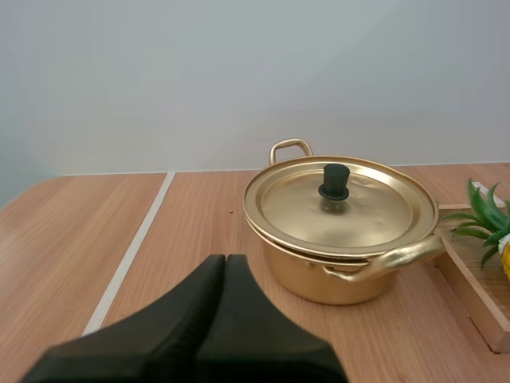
The width of the gold pot is 155 mm.
